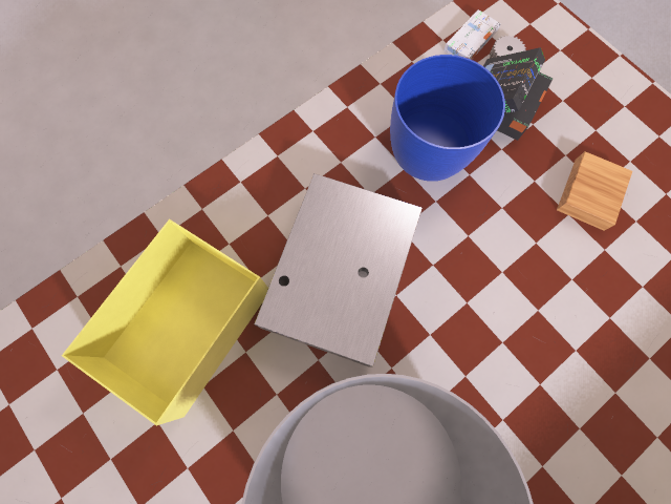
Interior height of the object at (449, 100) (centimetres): 9 cm
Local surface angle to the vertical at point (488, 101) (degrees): 2 degrees
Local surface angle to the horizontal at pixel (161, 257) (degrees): 90 degrees
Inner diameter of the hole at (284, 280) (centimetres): 1 cm
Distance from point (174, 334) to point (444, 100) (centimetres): 43 cm
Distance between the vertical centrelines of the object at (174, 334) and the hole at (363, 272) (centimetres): 20 cm
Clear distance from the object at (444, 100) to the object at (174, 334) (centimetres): 21 cm
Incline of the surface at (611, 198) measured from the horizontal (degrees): 0 degrees
